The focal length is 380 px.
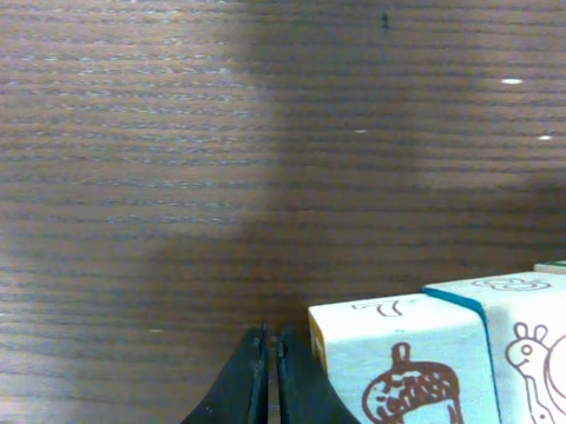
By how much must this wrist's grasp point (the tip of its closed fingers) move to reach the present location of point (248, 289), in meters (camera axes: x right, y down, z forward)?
(-0.006, -0.014, 0.005)

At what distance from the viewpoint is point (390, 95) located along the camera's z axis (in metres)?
0.105

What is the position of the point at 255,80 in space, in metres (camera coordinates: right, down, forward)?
(-0.008, -0.036, 0.104)

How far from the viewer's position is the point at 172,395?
0.097 m

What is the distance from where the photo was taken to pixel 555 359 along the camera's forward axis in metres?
0.074

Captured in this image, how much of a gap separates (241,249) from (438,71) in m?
0.073

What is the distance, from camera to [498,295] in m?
0.081

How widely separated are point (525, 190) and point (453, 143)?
23 mm

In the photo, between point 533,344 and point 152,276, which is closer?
point 533,344

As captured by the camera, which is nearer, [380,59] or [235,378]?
[235,378]

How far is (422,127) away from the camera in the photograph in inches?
4.13

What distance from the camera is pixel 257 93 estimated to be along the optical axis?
4.08 inches

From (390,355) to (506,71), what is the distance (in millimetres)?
86

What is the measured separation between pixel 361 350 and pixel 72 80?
0.099 metres

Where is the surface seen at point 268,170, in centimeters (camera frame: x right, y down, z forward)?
(-0.4, -1.1, 10.2)

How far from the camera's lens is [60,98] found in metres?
0.101

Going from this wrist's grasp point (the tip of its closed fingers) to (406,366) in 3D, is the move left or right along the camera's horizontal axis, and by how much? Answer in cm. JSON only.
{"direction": "right", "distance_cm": 2.6}

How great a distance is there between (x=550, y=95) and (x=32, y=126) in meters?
0.142

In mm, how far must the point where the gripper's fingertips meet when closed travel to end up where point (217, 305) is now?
18

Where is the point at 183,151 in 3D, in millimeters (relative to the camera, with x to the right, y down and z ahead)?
(-27, -16, 102)

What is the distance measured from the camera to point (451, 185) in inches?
4.10

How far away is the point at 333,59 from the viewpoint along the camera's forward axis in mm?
105

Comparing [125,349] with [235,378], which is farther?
[125,349]
